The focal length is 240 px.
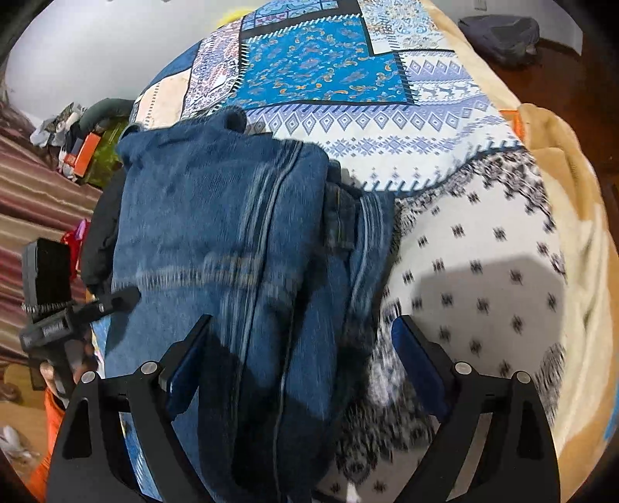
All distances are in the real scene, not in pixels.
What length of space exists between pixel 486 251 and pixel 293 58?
0.365 meters

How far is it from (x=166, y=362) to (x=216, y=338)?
29 mm

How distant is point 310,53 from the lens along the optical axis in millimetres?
257

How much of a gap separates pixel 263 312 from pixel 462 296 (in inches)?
3.29

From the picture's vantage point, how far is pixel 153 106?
393mm

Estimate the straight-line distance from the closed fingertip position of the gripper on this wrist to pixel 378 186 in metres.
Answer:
0.103

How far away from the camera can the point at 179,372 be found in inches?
2.60

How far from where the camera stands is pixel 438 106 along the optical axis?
15.5cm

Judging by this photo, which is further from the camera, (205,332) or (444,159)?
(444,159)

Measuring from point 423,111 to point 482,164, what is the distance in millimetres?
102

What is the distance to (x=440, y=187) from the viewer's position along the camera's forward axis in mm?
120

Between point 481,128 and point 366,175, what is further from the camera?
point 366,175

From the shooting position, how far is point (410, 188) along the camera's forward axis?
0.470ft

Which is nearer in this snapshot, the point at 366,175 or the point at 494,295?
the point at 494,295

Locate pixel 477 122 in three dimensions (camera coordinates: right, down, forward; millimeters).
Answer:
(121, -93, 112)

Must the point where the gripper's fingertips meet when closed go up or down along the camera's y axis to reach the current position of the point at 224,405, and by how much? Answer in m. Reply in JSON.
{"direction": "down", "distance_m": 0.027}

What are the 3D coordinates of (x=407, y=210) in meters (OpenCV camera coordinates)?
(0.064, -0.028, 0.134)

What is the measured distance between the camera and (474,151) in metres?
0.102

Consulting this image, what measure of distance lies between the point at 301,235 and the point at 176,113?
48.4 cm

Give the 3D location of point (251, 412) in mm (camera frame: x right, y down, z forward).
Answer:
(-22, 68, 87)

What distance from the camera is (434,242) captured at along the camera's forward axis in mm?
101

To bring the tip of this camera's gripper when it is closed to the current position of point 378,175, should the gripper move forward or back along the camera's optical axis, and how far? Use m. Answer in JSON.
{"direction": "forward", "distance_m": 0.029}

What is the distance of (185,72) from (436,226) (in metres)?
0.608

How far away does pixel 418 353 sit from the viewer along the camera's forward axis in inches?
2.90

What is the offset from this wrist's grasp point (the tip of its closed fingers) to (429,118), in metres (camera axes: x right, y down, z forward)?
(0.105, -0.152, 0.025)

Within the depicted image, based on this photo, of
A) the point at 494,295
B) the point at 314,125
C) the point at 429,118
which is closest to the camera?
the point at 494,295

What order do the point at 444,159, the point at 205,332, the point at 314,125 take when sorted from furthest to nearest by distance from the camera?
the point at 314,125 > the point at 444,159 > the point at 205,332
